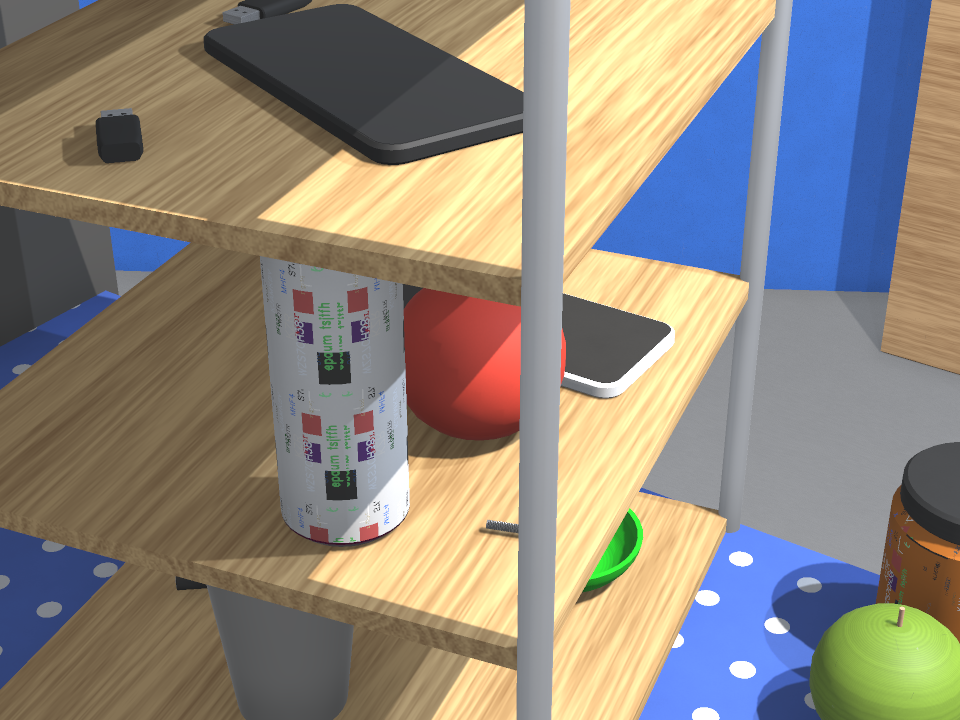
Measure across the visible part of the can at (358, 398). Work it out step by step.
Actual span ≈ 5.1 cm
Edge pixels: (272, 402), (405, 397)
Apparent span = √((405 − 272)² + (402 − 397)²) = 133 px
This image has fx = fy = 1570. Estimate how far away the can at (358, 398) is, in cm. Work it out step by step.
Depth = focal length × actual span ÷ apparent span = 1570 × 5.1 ÷ 133 = 60.2 cm
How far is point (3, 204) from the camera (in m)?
0.570
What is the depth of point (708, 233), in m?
3.054
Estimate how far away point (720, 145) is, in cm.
295.9
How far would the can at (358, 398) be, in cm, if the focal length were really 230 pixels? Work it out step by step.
Depth = focal length × actual span ÷ apparent span = 230 × 5.1 ÷ 133 = 8.8 cm
